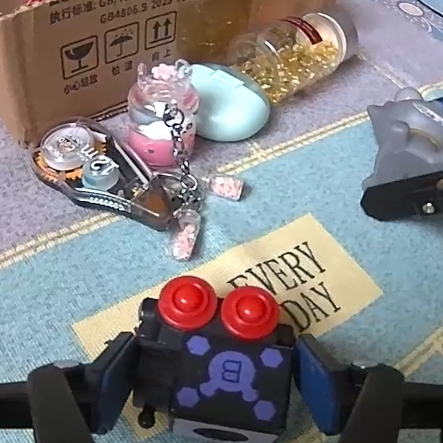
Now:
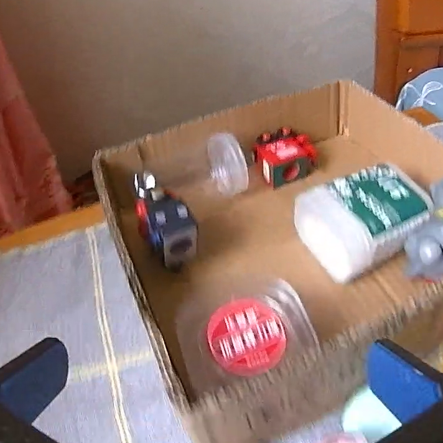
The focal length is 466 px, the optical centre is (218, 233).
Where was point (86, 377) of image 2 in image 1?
out of view
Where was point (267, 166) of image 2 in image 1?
out of view
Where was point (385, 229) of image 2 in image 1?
out of view
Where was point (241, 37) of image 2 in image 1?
out of view
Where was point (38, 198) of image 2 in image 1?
out of view
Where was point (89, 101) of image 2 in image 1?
out of view
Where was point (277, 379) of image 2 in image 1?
out of view
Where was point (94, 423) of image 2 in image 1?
out of view
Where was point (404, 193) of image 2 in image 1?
out of view
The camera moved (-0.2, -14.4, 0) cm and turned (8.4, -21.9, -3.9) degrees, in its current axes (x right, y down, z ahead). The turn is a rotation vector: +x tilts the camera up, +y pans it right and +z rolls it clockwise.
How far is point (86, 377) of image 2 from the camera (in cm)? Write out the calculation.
Match in image 1: out of view, so can't triangulate
Estimated depth ≈ 29.4 cm
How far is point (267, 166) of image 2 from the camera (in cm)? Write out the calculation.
Match in image 1: out of view, so can't triangulate
Estimated depth ≈ 39.0 cm
